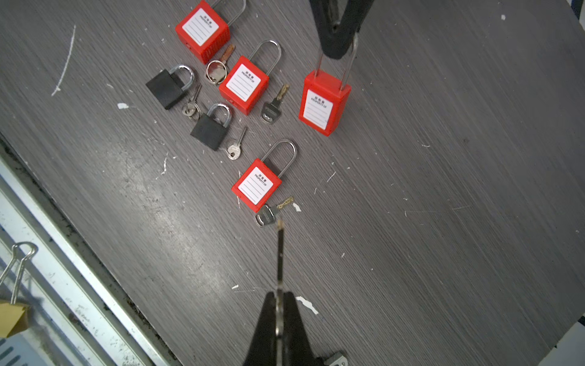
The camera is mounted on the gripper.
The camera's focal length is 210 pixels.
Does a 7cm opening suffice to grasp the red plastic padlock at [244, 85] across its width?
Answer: yes
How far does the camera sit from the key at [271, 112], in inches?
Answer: 9.9in
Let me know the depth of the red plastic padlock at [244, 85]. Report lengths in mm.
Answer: 231mm
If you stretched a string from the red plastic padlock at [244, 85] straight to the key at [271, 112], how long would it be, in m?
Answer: 0.041m
